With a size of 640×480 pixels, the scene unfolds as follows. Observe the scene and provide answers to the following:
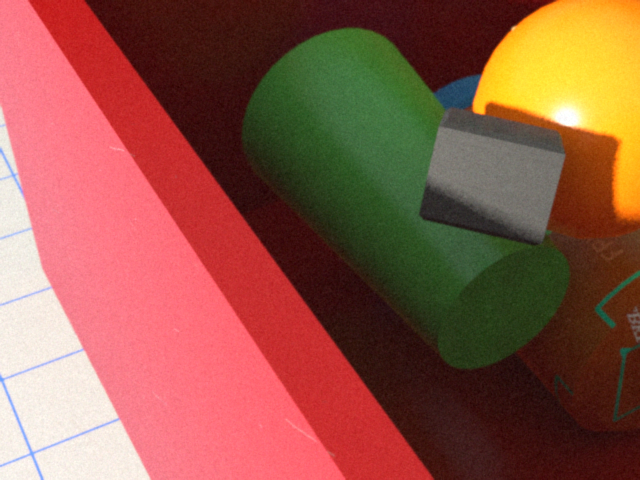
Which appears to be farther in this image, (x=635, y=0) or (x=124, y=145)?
(x=635, y=0)

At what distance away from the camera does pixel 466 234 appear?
0.330 meters

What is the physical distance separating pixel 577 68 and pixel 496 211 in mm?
48

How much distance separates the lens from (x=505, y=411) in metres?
0.404

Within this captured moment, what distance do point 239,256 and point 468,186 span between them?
79 millimetres

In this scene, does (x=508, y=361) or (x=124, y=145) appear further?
(x=508, y=361)

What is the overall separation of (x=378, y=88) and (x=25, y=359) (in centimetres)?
16.9

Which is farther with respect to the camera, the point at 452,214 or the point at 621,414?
the point at 621,414

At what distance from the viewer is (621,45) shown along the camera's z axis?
0.980 feet

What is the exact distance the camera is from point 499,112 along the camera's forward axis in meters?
0.313

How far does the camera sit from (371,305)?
0.441 meters

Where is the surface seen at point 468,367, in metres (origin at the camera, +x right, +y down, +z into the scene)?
(0.045, 0.039, 0.350)

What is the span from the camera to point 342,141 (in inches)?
14.22

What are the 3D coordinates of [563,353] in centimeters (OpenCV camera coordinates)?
(7.7, 3.6, 36.3)

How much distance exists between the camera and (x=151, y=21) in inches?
15.73

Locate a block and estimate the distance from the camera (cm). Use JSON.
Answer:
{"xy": [493, 176], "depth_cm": 27.8}

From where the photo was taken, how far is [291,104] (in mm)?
377

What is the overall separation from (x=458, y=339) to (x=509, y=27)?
197 mm
